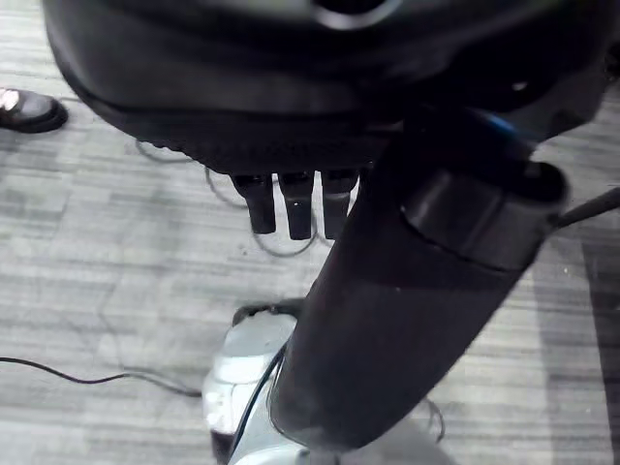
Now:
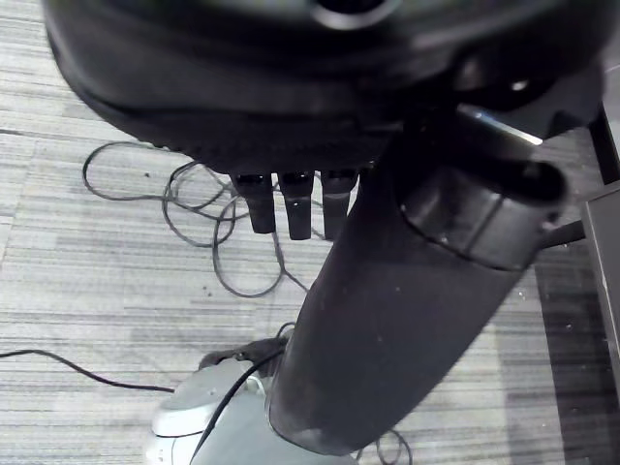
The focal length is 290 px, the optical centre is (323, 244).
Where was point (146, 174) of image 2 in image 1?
hidden
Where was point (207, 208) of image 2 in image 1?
hidden
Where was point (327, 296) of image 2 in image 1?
on the gripper
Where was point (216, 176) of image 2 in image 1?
hidden
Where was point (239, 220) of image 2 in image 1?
hidden
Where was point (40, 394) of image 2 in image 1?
[89, 333]
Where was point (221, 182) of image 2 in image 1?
hidden
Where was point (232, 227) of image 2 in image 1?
hidden
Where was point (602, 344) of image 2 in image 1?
out of view
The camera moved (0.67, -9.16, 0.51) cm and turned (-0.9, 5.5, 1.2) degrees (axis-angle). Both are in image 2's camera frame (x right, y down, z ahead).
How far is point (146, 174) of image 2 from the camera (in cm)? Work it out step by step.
Match in image 1: hidden, so can't triangulate
Depth by eye ≈ 63.1 cm
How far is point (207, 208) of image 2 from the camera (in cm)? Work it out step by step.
Match in image 1: hidden, so can't triangulate
Depth by eye ≈ 64.8 cm
